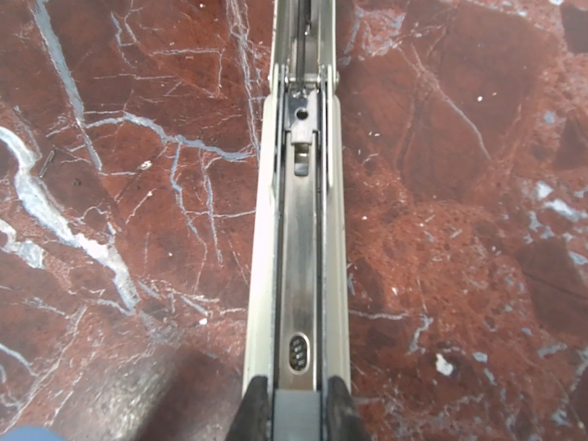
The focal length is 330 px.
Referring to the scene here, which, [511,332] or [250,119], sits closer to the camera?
[511,332]

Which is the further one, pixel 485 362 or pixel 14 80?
pixel 14 80

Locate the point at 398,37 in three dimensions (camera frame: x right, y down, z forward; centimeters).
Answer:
(4.8, -8.0, 14.8)

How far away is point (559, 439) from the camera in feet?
0.351

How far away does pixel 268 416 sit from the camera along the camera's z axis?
2.83 inches

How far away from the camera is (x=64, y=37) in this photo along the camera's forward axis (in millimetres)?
165

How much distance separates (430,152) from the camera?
0.133 m

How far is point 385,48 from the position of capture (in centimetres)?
14.7

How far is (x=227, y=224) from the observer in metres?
0.133

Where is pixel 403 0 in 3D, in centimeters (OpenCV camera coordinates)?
(5.3, -9.9, 15.3)

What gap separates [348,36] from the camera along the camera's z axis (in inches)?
5.93

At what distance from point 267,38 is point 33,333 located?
0.155 metres

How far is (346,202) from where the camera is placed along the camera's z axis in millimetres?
131

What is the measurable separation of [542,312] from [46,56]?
244 mm

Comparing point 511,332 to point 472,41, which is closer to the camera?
point 511,332

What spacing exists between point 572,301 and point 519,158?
0.170ft

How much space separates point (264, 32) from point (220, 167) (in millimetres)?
69
